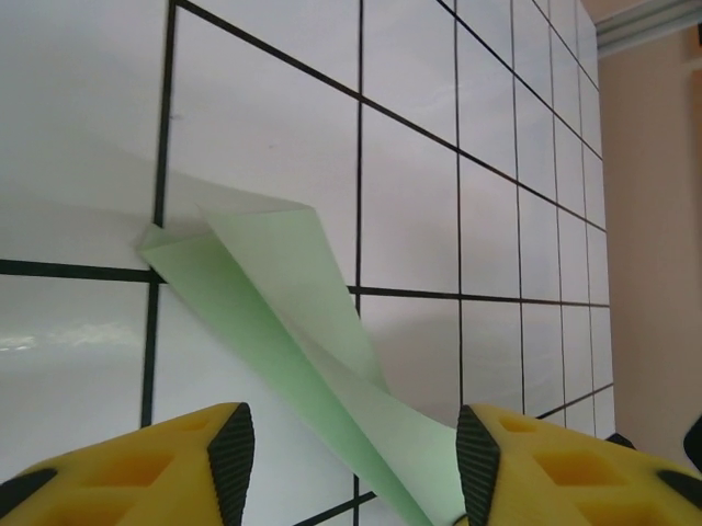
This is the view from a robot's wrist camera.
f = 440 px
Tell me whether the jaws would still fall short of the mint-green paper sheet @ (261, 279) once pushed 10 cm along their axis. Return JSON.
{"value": false}

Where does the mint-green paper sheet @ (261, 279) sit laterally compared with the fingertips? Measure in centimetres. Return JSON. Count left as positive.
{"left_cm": 3.7}

